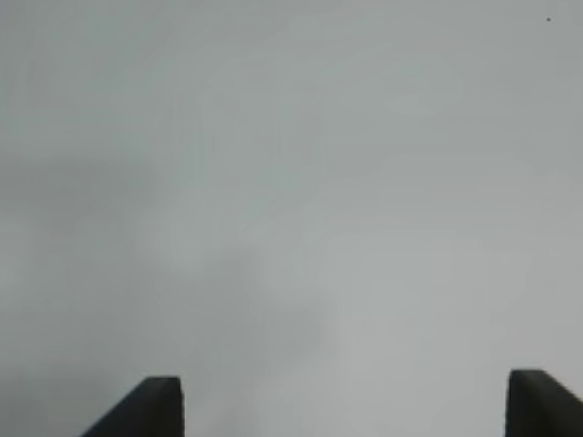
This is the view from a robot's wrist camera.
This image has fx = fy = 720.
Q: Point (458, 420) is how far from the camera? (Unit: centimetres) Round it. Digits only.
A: 34
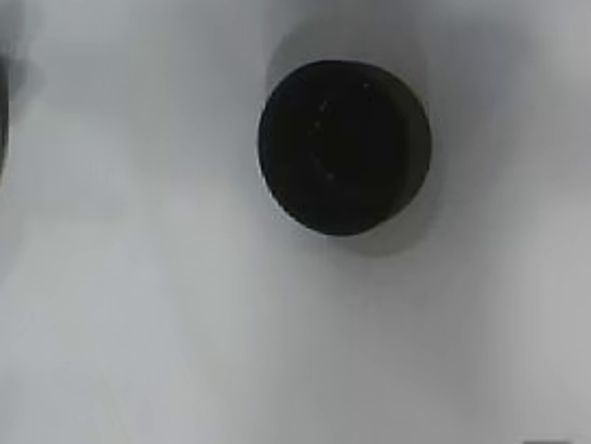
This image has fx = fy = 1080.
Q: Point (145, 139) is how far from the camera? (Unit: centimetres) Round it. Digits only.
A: 38
